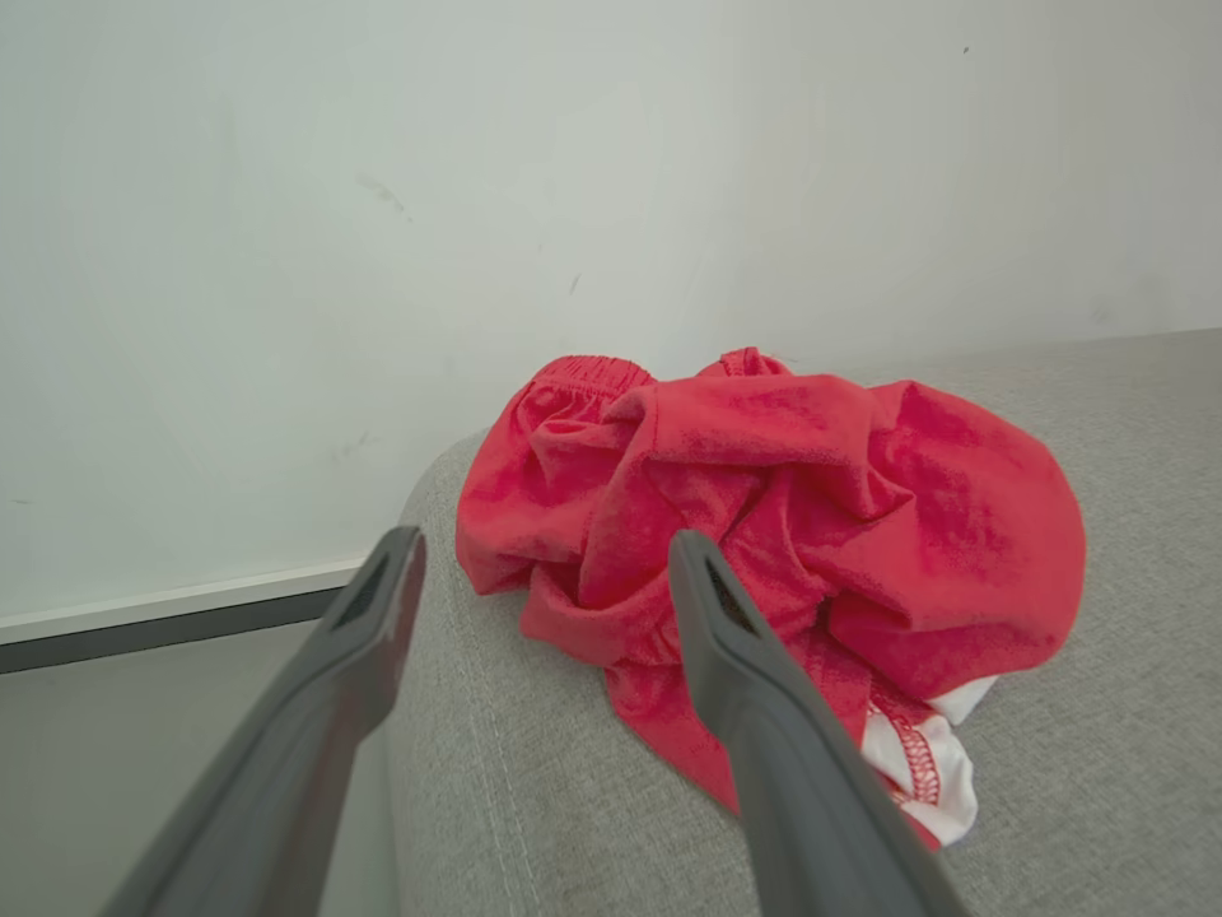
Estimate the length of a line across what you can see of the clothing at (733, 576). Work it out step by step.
Physical size ≈ 17.1 cm
Endpoints: (458, 518), (1059, 645)
Apparent size = sqrt((1059 - 458)^2 + (645 - 518)^2) = 614 px
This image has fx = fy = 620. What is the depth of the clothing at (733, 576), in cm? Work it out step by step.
Distance = focal length * physical size / apparent size = 620 * 17.1 / 614 = 17.3 cm
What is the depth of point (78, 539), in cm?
57.1
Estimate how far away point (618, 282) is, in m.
0.574
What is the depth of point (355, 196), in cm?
48.0
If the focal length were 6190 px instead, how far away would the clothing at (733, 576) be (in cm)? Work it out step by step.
Distance = focal length * physical size / apparent size = 6190 * 17.1 / 614 = 172.4 cm
